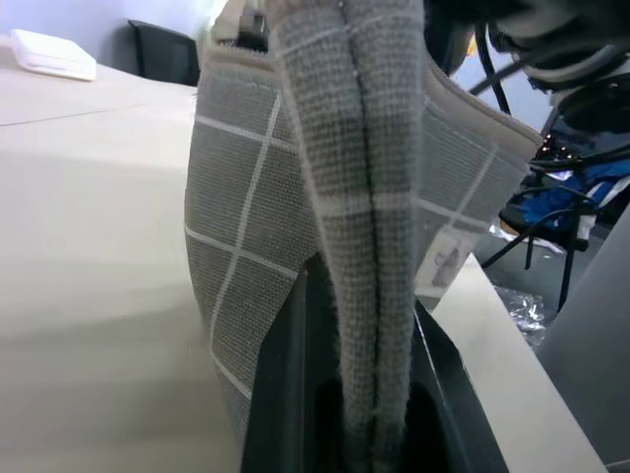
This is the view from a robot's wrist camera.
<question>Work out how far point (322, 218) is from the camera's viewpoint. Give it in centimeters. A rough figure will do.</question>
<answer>6 centimetres</answer>
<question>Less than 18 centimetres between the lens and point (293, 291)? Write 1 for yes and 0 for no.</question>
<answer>1</answer>
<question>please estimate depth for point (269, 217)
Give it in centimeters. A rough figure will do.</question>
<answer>11 centimetres</answer>
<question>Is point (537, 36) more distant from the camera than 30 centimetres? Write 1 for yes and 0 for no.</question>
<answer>0</answer>
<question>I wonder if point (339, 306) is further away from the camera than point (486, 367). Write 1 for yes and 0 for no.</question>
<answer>0</answer>
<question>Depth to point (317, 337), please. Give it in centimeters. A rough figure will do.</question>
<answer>6 centimetres</answer>
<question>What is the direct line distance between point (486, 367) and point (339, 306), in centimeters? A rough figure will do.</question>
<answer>20 centimetres</answer>
